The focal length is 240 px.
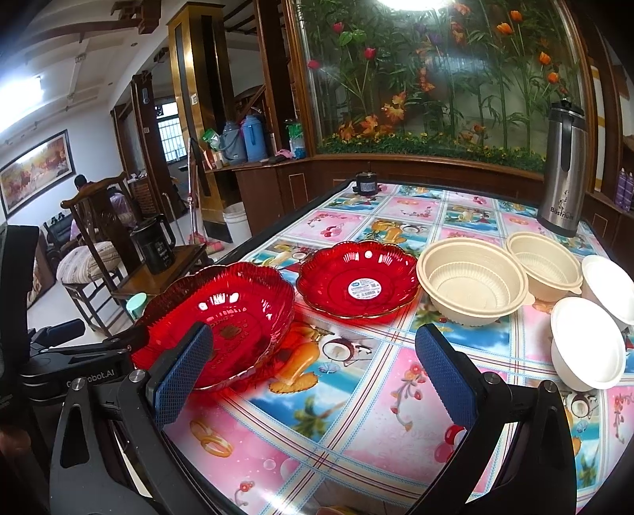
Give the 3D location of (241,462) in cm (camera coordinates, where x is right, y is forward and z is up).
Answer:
(-5.8, 13.9, -16.5)

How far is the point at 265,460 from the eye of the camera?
0.465ft

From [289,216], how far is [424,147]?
105.2 cm

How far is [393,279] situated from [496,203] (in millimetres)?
459

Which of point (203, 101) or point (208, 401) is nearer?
point (208, 401)

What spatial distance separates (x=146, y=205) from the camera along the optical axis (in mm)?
3314

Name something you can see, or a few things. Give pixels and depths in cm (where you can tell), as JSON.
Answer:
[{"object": "small red plate", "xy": [357, 285], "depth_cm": 32.3}, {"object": "steel thermos jug", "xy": [565, 166]}, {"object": "counter", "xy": [357, 416], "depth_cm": 17.3}, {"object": "larger cream bowl", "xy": [474, 285], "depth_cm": 27.9}, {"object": "smaller cream bowl", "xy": [545, 263]}, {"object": "small black jar", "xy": [367, 183], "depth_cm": 62.2}]

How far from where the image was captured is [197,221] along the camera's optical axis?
2.324 meters

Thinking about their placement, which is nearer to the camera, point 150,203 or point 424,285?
point 424,285

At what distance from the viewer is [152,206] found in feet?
10.588

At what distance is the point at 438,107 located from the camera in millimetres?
1008

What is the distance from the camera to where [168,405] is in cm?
6.2

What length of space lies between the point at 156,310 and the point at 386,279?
1.034ft

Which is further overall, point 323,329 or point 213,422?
point 323,329

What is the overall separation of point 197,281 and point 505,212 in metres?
0.666

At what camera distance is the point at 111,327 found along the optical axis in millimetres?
1330

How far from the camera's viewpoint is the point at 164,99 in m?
3.323

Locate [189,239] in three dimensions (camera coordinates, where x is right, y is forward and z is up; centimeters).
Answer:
(-135.3, 241.1, 21.3)
